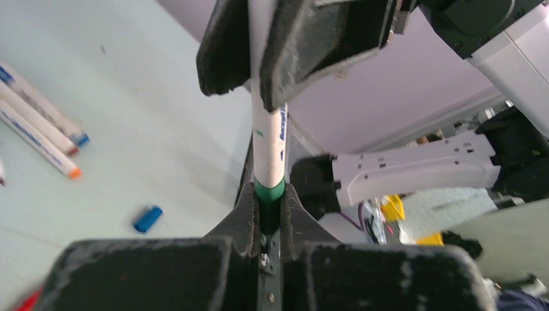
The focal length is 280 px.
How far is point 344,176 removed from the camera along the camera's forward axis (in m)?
0.38

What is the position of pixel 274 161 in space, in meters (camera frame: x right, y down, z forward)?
(-0.001, 0.002, 0.100)

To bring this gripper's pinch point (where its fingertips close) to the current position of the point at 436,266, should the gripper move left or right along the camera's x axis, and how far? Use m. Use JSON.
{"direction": "right", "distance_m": 0.021}

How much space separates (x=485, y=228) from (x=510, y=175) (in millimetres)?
4464

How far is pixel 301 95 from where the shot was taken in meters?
0.68

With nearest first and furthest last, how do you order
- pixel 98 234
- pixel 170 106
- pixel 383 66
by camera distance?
pixel 98 234 < pixel 170 106 < pixel 383 66

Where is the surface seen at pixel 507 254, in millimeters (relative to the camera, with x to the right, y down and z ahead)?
(3093, 1310, 3683)

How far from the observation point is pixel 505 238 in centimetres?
369.7

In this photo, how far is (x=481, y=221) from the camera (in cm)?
381.1

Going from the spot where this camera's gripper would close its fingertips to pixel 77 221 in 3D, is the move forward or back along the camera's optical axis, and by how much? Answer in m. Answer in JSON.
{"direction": "forward", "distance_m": 0.114}

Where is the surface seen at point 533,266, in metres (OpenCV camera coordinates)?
(3.302, 1.419, 3.555)

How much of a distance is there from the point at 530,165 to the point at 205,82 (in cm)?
38.0

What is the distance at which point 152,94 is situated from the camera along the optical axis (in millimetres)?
399

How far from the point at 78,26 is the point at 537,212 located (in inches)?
191.58

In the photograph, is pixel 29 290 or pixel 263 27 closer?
pixel 263 27

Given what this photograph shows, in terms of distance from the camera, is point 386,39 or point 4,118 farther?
point 4,118

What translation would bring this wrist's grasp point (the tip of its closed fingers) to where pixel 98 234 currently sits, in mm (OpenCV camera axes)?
(-174, 60, 124)

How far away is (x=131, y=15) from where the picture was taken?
42.9 centimetres

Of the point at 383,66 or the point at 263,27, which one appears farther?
the point at 383,66

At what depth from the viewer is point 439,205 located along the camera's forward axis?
3564 mm

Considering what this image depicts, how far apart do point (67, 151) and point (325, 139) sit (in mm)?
599

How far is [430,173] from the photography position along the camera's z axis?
34.2 centimetres

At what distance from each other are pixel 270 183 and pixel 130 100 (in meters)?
0.33

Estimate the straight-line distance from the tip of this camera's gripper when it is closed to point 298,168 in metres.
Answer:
0.27

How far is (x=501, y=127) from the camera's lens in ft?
1.08

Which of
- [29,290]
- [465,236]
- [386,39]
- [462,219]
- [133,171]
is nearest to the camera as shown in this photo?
[386,39]

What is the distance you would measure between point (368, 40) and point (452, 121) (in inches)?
26.17
